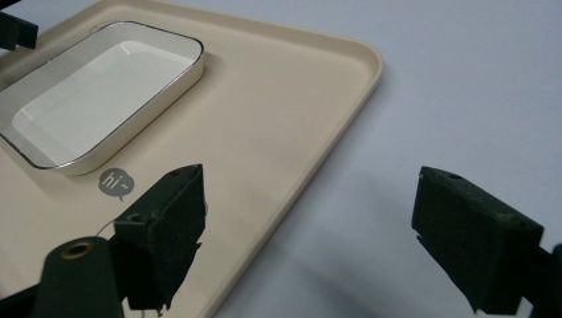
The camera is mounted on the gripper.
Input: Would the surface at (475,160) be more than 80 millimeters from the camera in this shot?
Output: Yes.
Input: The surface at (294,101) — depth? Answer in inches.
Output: 8 inches.
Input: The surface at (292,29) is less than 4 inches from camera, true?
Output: No.
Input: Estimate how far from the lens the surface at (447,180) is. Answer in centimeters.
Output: 8 centimeters.
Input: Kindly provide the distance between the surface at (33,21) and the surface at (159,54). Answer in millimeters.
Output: 266 millimeters.
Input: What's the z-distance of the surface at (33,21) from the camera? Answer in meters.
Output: 0.40 meters.
